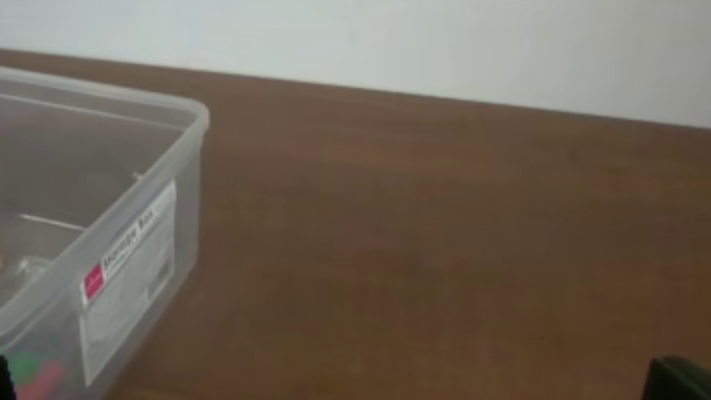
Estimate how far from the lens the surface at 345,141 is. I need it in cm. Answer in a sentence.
From the viewpoint of this photo, the surface at 345,141 is 53.3 centimeters away.
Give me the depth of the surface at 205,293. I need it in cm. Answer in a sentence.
From the viewpoint of this photo, the surface at 205,293 is 36.9 centimeters away.
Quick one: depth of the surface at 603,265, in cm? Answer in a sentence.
In this image, the depth of the surface at 603,265 is roughly 42.1 centimeters.
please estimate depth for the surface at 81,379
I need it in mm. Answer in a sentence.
The surface at 81,379 lies at roughly 274 millimeters from the camera.
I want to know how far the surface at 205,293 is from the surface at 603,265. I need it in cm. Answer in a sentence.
From the surface at 205,293 to the surface at 603,265 it is 24.7 centimeters.
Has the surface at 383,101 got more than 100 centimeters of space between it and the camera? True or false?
False
